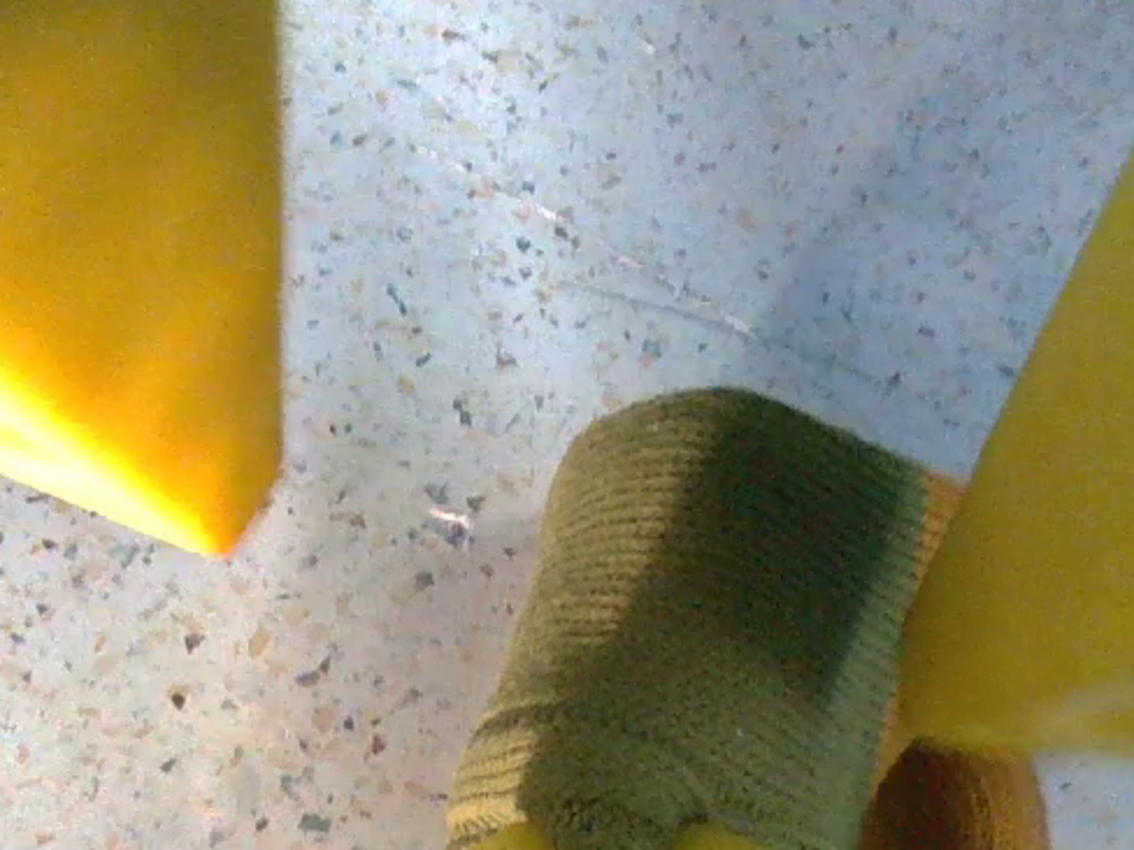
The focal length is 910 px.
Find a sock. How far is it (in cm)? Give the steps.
Pixel: (705, 651)
Endpoints: (500, 681), (868, 802)
Size in the image = √((868 − 500)² + (802 − 681)²) = 387 px
True size ≈ 4.7 cm
Depth = focal length × true size ÷ size in the image = 910 × 4.7 ÷ 387 = 11.1 cm
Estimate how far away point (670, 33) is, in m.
0.200
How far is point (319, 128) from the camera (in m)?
0.167
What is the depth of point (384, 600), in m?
0.137
